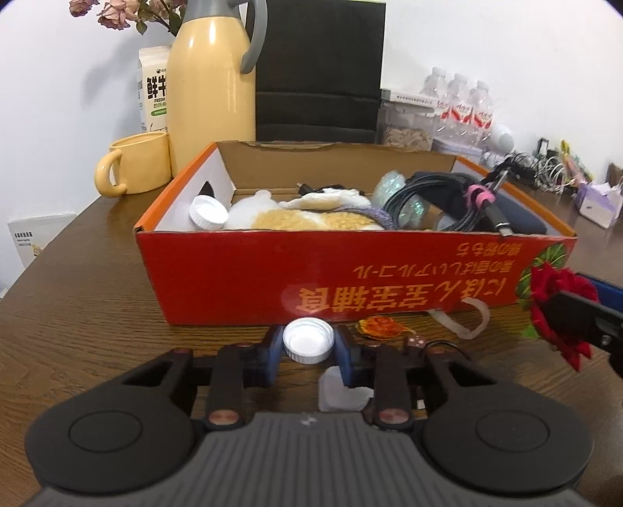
> From the camera's point of view, which is nearer: the surface at (339,16) or the red box at (273,273)?
Options: the red box at (273,273) | the surface at (339,16)
the red box at (273,273)
> Determine whether the surface at (315,375) or the table at (78,304) is closer to the camera.
Options: the table at (78,304) | the surface at (315,375)
the surface at (315,375)
> distance from camera to the surface at (278,238)?
Options: 14.1 centimetres | 22.8 centimetres
14.1 centimetres
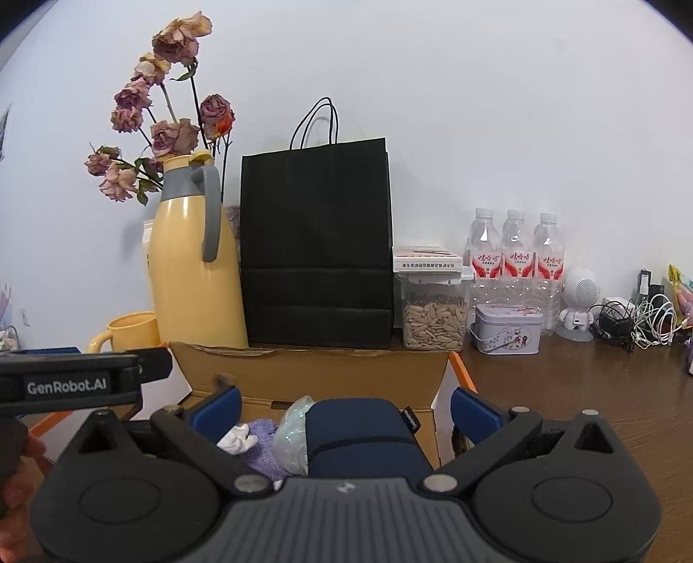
> From the camera's point of view, which is nearer: the navy pouch at (364,438) or the surface at (299,157)?
Options: the surface at (299,157) | the navy pouch at (364,438)
the navy pouch at (364,438)
> Determine whether the surface at (131,265) or the surface at (498,110) is closer to the camera.
Options: the surface at (498,110) | the surface at (131,265)
the surface at (498,110)
> distance from camera to the surface at (579,318)?
Options: 23.9 centimetres | 49.8 centimetres
49.8 centimetres
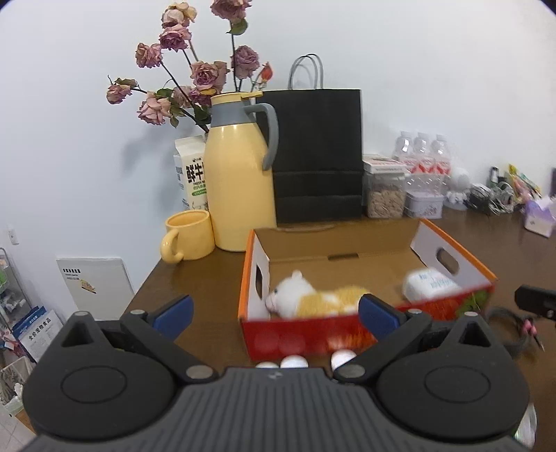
> From the camera's point of view, which is nearer: the open cardboard box at (448,243) or the yellow thermos at (240,188)?
Options: the yellow thermos | the open cardboard box
the open cardboard box
> Determine whether the yellow mug at (189,235) or the black paper bag at (318,156) is closer to the camera.
Options: the yellow mug | the black paper bag
the yellow mug
> distance from camera to the white cotton-bud pack at (429,283)?
Options: 64.0 centimetres | 30.7 centimetres
30.7 centimetres
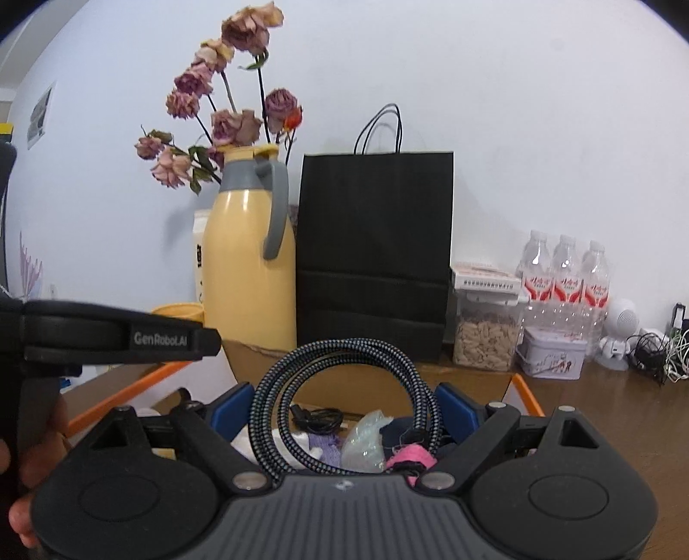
> From the camera's point of view, which is nearer: the surface at (107,238) or the surface at (388,324)?
Options: the surface at (107,238) | the surface at (388,324)
the surface at (388,324)
> Determine whether the surface at (262,451) or the surface at (485,465) is closer to the camera.
Options: the surface at (485,465) | the surface at (262,451)
the surface at (485,465)
> distance from camera to the surface at (320,362)?
Options: 4.0 centimetres | 7.4 centimetres | 2.2 centimetres | 13.6 centimetres
13.6 centimetres
